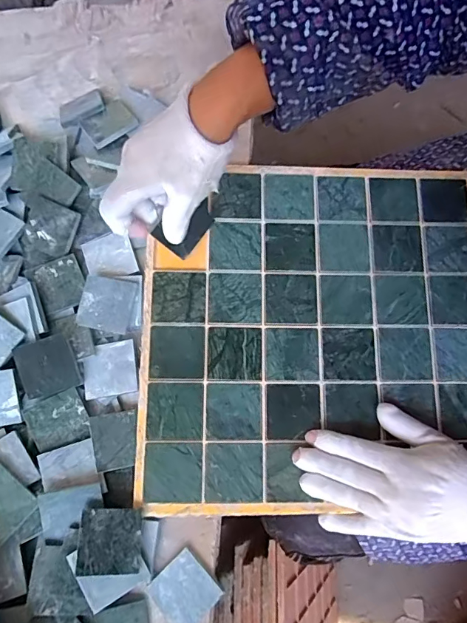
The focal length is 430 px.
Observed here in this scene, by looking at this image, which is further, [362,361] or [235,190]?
[235,190]

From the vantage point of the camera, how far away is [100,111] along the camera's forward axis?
0.472 m

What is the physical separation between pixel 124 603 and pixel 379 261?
378 mm

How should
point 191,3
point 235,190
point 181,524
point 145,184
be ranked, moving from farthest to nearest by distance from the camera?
1. point 191,3
2. point 235,190
3. point 181,524
4. point 145,184

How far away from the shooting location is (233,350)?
39.6 centimetres

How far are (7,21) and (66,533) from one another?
1.915ft

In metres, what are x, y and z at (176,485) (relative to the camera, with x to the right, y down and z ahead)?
(-0.049, 0.150, 0.365)

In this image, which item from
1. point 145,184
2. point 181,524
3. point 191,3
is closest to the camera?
point 145,184

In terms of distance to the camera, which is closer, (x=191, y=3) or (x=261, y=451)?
(x=261, y=451)

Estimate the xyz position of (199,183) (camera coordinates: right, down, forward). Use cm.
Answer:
(-2.5, -9.4, 33.5)

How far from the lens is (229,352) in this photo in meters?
0.395

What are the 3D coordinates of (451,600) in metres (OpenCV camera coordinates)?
(0.373, 0.495, 0.694)

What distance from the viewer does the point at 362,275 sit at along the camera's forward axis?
41.6 centimetres

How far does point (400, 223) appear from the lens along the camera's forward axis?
1.407ft

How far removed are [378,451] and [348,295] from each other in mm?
145

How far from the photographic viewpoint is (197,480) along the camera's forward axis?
0.366m

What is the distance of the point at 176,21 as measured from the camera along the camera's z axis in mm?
513

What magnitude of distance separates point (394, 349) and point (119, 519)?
11.11 inches

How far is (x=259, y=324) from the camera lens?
40.2 centimetres

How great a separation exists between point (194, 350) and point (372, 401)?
168 mm

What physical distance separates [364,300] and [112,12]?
43.8cm

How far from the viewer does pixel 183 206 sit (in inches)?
13.80
